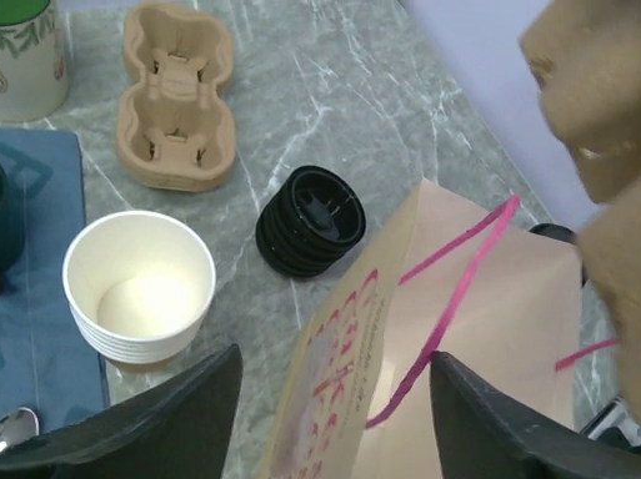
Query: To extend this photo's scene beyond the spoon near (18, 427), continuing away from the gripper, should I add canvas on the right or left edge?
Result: left
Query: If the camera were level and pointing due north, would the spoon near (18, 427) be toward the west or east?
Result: west
